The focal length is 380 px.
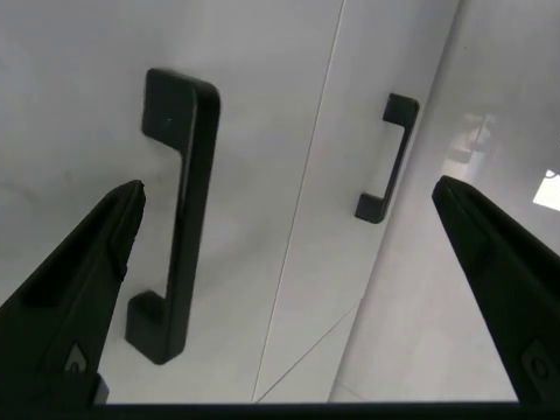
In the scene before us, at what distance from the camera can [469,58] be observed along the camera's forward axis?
16.13 inches

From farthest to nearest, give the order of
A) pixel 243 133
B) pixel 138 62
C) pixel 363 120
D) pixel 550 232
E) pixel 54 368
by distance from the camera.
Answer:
pixel 550 232 > pixel 363 120 > pixel 243 133 > pixel 138 62 > pixel 54 368

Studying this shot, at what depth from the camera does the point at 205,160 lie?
0.116 m

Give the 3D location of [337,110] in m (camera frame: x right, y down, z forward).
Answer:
(0.035, -0.060, 0.235)

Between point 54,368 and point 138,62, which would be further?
point 138,62

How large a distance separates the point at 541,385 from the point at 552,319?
16mm

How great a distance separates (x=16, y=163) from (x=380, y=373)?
0.553m

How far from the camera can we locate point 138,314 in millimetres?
137

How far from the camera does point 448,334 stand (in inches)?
18.90

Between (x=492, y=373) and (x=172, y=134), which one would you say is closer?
(x=172, y=134)

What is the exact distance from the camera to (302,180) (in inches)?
9.07

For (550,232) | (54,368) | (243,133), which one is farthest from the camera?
(550,232)

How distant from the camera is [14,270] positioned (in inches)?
3.71

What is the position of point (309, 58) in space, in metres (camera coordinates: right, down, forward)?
(0.014, -0.074, 0.189)

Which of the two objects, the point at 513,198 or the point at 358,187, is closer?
the point at 358,187

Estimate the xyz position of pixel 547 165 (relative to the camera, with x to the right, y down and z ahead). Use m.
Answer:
(0.265, -0.044, 0.391)

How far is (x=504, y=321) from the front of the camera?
95 millimetres

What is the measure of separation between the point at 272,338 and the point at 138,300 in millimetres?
161

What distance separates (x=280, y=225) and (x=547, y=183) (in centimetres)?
31.8

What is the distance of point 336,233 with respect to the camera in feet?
1.027

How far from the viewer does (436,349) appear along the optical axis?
492mm

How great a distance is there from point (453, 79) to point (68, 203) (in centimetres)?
42.5

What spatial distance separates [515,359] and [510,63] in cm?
38.7
